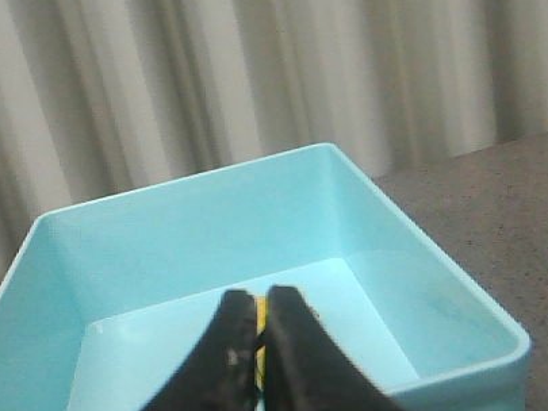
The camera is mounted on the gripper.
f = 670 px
(1) Measure the straight-line distance from the spot at (321, 354) to the spot at (432, 256).
[A] 25.6 centimetres
[B] 45.0 centimetres
Solution: A
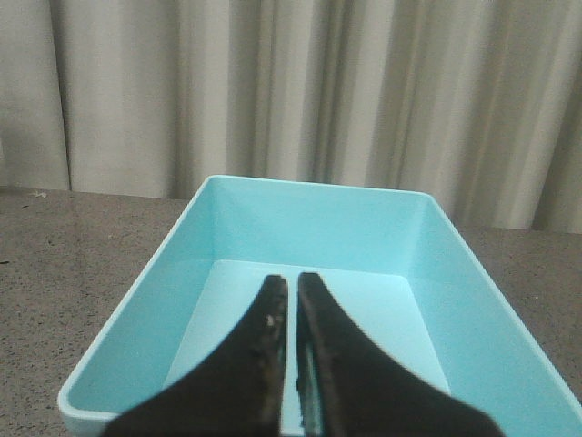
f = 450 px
(2) Measure the straight-line distance from the spot at (545, 171) to the spot at (426, 160).
[A] 10.4 centimetres
[B] 43.6 centimetres
[C] 16.7 centimetres
[D] 27.0 centimetres
Solution: C
